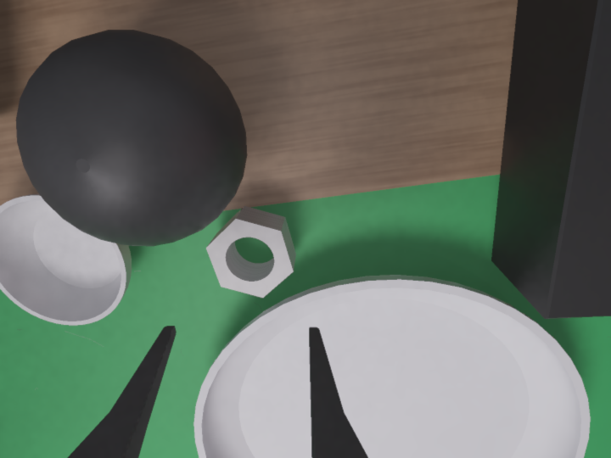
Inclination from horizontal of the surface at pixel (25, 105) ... 43°
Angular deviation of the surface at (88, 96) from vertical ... 63°
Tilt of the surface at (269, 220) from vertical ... 0°
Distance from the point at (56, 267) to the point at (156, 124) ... 123mm
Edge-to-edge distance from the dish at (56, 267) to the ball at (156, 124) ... 12mm
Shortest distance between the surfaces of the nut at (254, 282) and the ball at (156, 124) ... 10mm
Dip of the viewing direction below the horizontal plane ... 68°
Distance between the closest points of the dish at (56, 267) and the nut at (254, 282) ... 34mm
